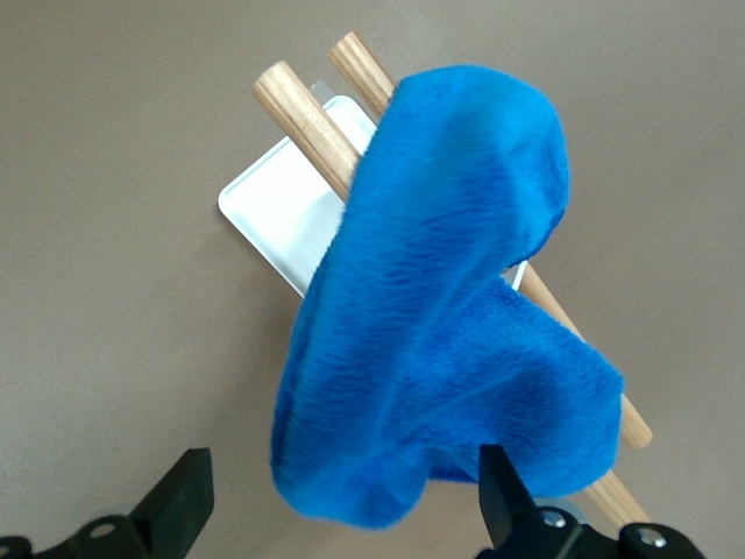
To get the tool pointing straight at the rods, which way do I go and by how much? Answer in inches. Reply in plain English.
The end effector points straight at the rods after shifting 0.5in left and 4.6in up.
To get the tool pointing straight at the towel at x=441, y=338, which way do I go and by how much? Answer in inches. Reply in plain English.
The end effector points straight at the towel after shifting 1.2in right and 1.9in up.
